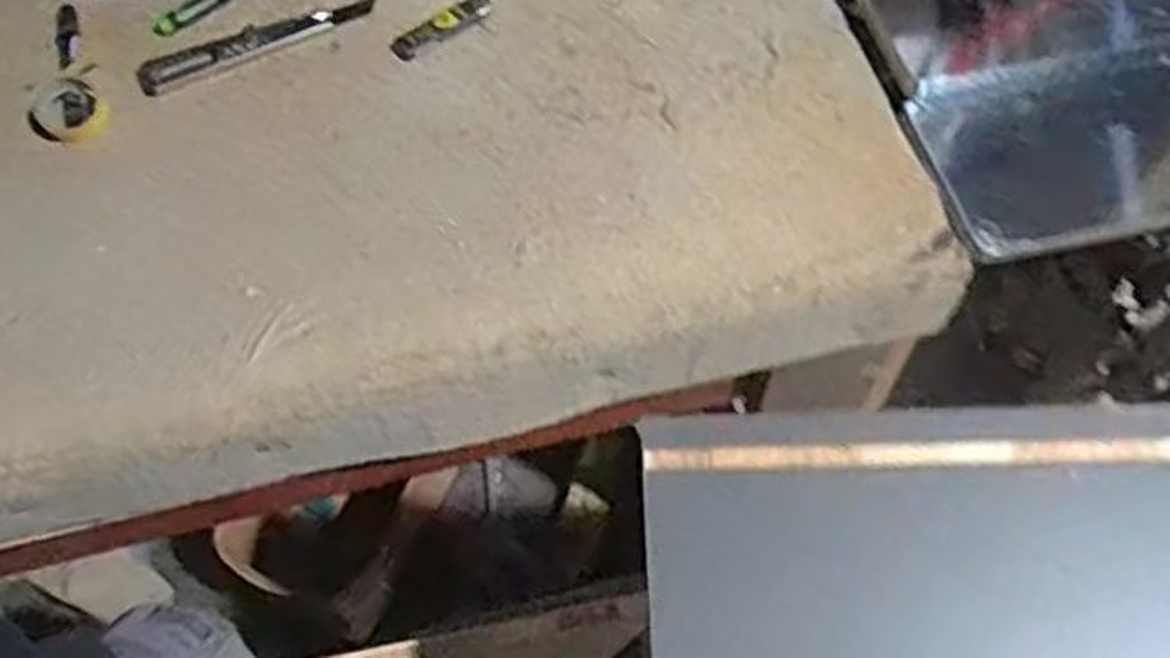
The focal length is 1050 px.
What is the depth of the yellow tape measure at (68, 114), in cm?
77.7
